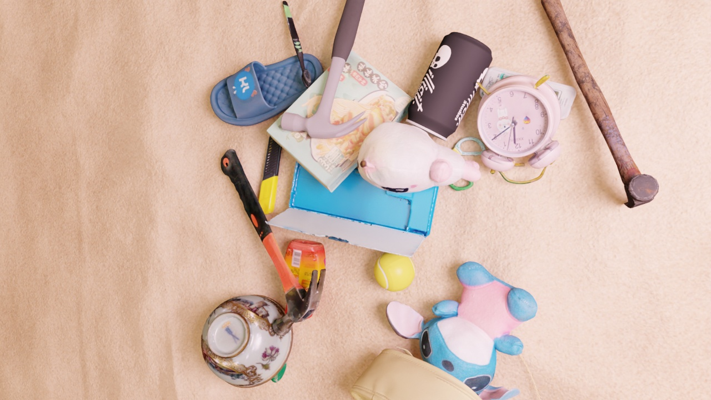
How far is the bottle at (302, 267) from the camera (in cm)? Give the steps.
Opposite edges: (305, 239), (305, 289)
True size parallel to the image plane ≈ 8.5 cm
Size in pixels = 289 − 239 = 50 px
Focal length ≈ 510 px
Depth = focal length × true size ÷ size in pixels = 510 × 8.5 ÷ 50 = 86.7 cm
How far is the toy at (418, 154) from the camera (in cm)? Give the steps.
Opposite edges: (360, 148), (480, 178)
True size parallel to the image plane ≈ 18.1 cm
Size in pixels = √((480 − 360)² + (178 − 148)²) = 124 px
Depth = focal length × true size ÷ size in pixels = 510 × 18.1 ÷ 124 = 74.4 cm
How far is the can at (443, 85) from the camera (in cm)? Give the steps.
Opposite edges: (473, 37), (426, 131)
True size parallel to the image plane ≈ 15.8 cm
Size in pixels = √((473 − 426)² + (131 − 37)²) = 105 px
Depth = focal length × true size ÷ size in pixels = 510 × 15.8 ÷ 105 = 76.7 cm
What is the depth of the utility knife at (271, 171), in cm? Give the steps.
Opposite edges: (273, 139), (265, 214)
True size parallel to the image plane ≈ 13.3 cm
Size in pixels = √((273 − 265)² + (214 − 139)²) = 75 px
Depth = focal length × true size ÷ size in pixels = 510 × 13.3 ÷ 75 = 90.4 cm
